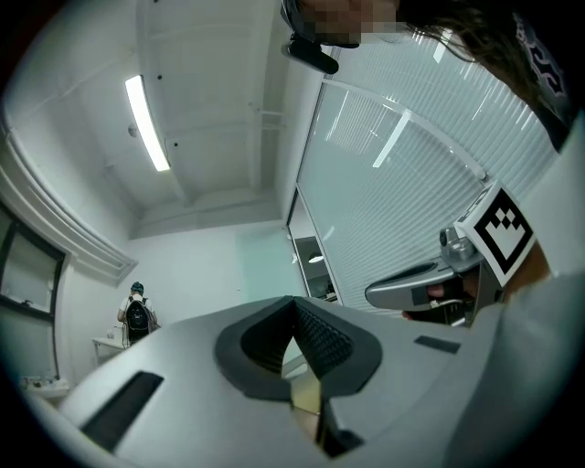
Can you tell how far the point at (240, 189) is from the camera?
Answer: Approx. 2.82 meters.
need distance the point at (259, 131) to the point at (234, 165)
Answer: Approx. 0.84 meters.
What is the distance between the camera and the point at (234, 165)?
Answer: Approx. 2.35 meters.
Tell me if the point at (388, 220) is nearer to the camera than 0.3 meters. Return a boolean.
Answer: False
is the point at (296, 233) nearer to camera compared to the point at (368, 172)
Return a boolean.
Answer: False
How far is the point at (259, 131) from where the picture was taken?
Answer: Approx. 1.82 meters.
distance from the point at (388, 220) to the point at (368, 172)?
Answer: Approx. 0.28 meters.
